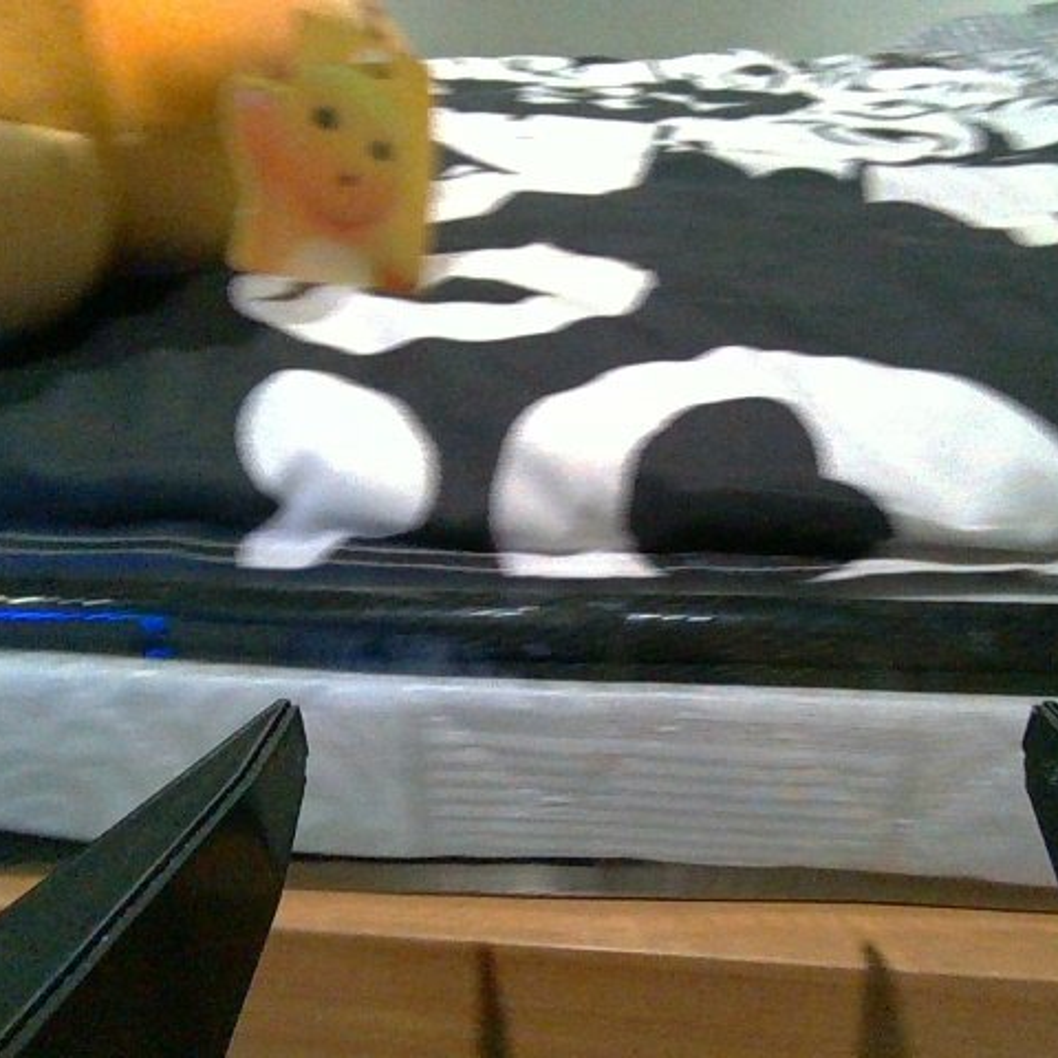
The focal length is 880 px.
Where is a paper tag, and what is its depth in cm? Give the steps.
Position in the image: (329, 144)
Endpoints: (230, 150), (433, 150)
Apparent span = 433 - 230 = 203 px
Physical span ≈ 6.0 cm
Depth = focal length · physical span / apparent span = 880 · 6.0 / 203 = 26.0 cm
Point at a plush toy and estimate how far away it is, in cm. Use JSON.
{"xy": [54, 155], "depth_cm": 21.4}
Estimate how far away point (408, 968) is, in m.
0.20
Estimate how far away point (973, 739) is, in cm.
18.5
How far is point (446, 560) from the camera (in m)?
0.19
